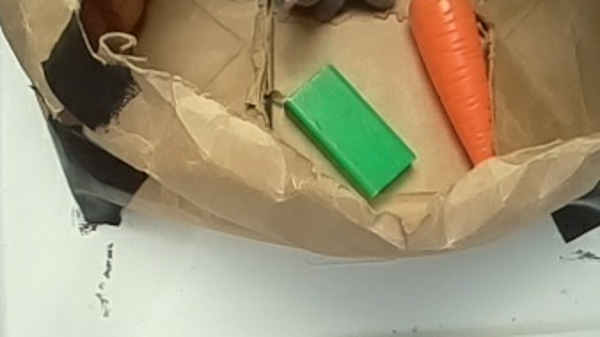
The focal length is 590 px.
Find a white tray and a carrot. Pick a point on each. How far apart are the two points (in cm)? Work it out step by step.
White tray: pixel (332, 320), depth ~ 28.8 cm
Carrot: pixel (457, 57), depth ~ 26.7 cm
Gap across the image ~ 13.5 cm
Depth gap = 28.8 - 26.7 = 2.1 cm
Straight-line distance = sqrt(gap across the image**2 + depth gap**2) = sqrt(13.5**2 + 2.1**2) = 13.7 cm
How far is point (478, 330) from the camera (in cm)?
28.6
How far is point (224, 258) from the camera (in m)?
0.292
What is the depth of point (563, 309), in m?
0.286
